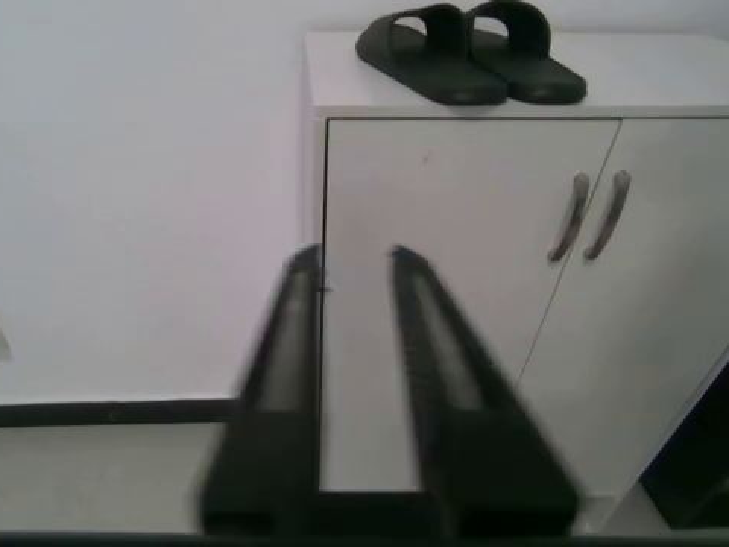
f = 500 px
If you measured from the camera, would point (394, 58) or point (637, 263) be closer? Point (394, 58).
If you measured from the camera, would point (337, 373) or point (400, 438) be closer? Point (337, 373).
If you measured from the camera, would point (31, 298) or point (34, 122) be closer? Point (34, 122).
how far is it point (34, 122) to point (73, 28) Around 13.1 cm.
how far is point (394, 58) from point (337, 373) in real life Around 31.8 cm.
